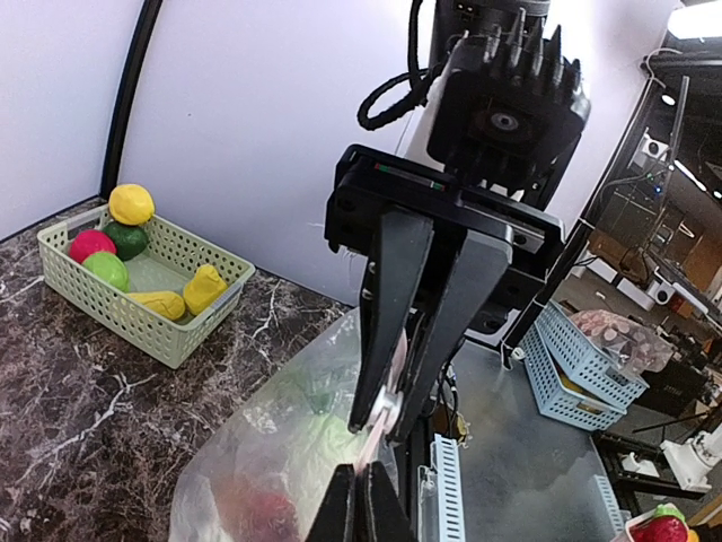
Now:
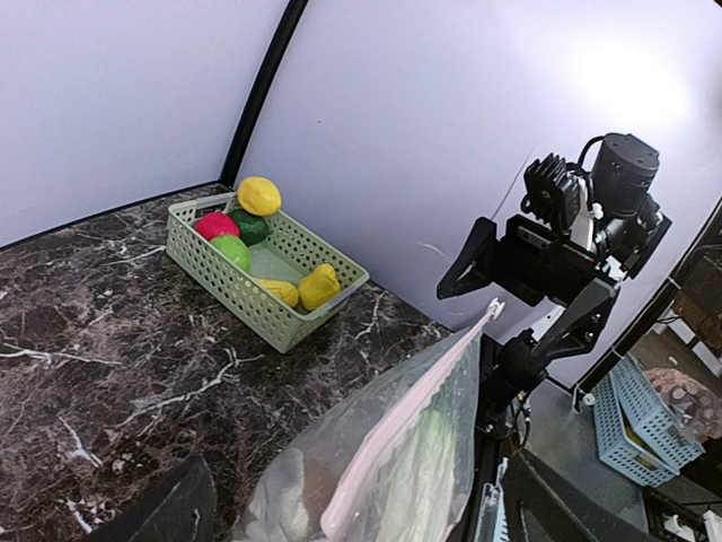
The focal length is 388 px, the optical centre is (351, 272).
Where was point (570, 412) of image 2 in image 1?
[500, 371]
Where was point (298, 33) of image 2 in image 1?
[159, 25]
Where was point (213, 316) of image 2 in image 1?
[99, 342]
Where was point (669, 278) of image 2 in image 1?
[581, 219]
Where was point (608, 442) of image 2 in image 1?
[546, 394]
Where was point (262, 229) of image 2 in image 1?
[140, 239]
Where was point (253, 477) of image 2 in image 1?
[163, 510]
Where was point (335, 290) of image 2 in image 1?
[220, 291]
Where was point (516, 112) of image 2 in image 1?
[392, 71]
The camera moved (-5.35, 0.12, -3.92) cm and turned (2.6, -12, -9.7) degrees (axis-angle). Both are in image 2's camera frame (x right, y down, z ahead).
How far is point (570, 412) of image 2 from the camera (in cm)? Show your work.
Match in image 1: (500, 371)
Lens distortion: too large to triangulate
Depth by eye ≈ 72.5 cm
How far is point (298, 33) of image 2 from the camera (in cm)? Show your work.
Match in image 1: (159, 25)
Lens distortion: too large to triangulate
Depth by eye ≈ 77.0 cm
